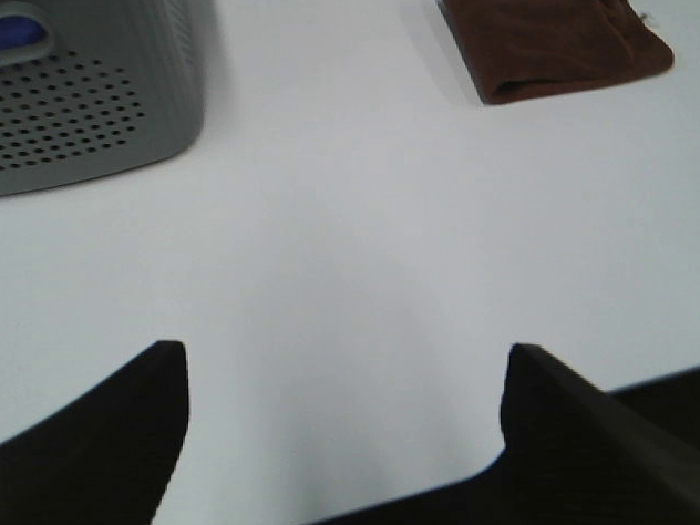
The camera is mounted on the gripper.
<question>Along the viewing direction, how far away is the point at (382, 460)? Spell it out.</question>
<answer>thirty-three centimetres</answer>
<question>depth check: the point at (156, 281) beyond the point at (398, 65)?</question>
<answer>no</answer>
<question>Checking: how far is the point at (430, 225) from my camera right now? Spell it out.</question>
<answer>forty-one centimetres</answer>
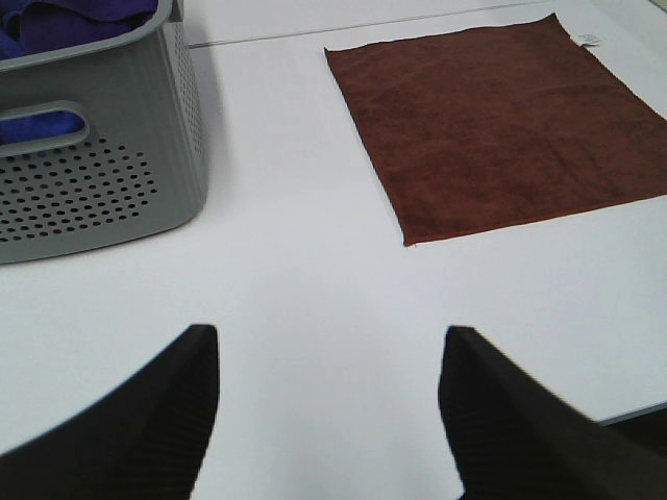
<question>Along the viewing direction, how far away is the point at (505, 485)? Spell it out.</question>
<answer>eight centimetres</answer>
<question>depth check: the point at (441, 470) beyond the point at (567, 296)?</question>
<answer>no</answer>
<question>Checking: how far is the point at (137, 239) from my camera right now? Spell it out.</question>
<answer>forty-seven centimetres</answer>
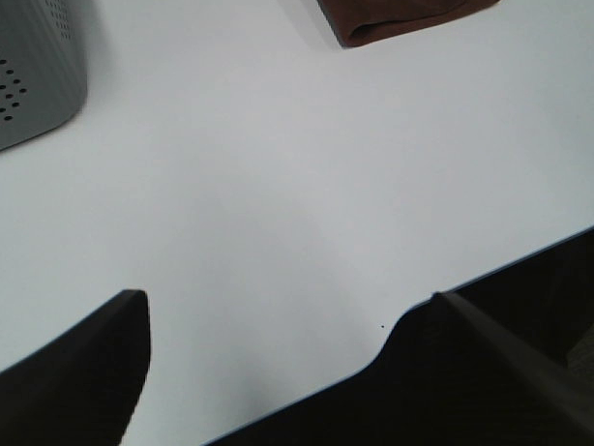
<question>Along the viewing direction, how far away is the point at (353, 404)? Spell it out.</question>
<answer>thirty-three centimetres</answer>
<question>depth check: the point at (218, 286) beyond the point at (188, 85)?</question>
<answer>no</answer>
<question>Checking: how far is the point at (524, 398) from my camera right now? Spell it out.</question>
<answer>eight centimetres</answer>
